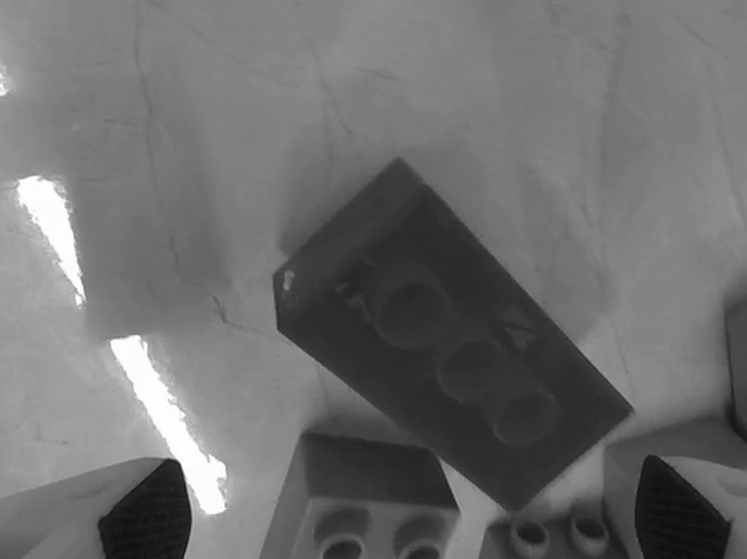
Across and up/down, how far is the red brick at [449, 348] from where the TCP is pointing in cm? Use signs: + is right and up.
0.6, 1.2
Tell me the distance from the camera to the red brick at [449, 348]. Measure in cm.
10.6
